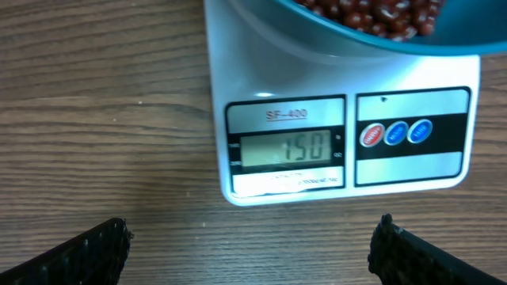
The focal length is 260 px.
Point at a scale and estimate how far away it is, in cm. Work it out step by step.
Location: (237, 71)
Endpoints: (213, 103), (479, 86)
Size in pixels = √((479 - 213)² + (103 - 86)²) = 267 px
Actual size ≈ 15.4 cm
Depth = focal length · actual size / size in pixels = 260 · 15.4 / 267 = 15.0 cm
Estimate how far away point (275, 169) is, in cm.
15.1
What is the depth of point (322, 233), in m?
0.173
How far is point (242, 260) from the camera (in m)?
0.172
